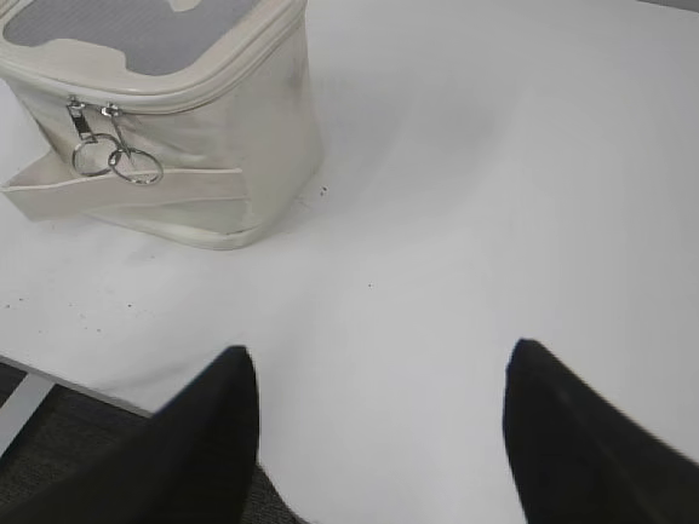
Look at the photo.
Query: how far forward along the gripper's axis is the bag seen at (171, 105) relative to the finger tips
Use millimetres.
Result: 227 millimetres
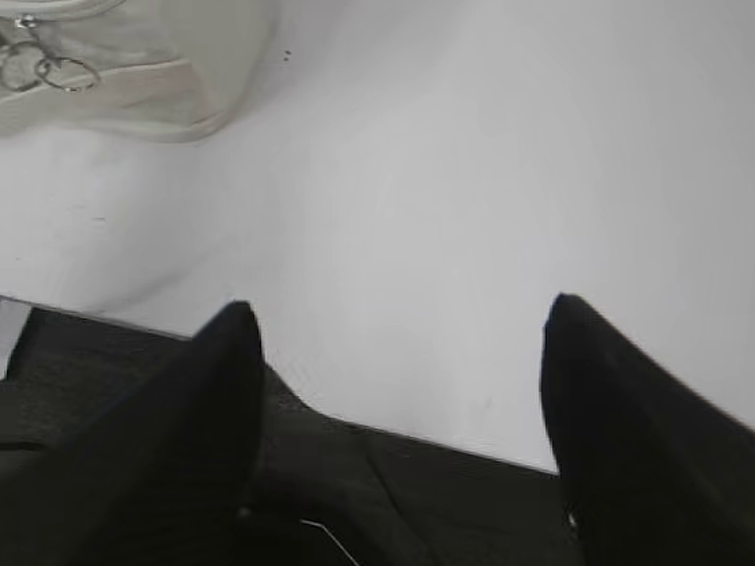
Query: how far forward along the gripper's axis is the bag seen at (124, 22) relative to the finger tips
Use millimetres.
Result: 240 millimetres
